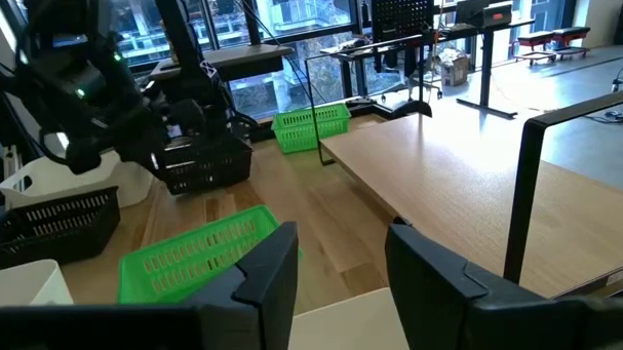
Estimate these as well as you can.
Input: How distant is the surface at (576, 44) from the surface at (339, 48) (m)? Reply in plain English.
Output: The Euclidean distance from the surface at (339, 48) to the surface at (576, 44) measures 3.425m.
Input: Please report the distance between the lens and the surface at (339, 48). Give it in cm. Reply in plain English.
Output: Measured from the camera, the surface at (339, 48) is 269.7cm away.
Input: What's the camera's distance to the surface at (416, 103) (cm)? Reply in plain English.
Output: In camera coordinates, the surface at (416, 103) has a depth of 72.2cm.
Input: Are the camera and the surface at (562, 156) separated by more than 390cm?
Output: No.
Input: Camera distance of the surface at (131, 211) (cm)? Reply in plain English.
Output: The camera is separated from the surface at (131, 211) by 53.2cm.
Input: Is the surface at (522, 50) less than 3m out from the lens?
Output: No.
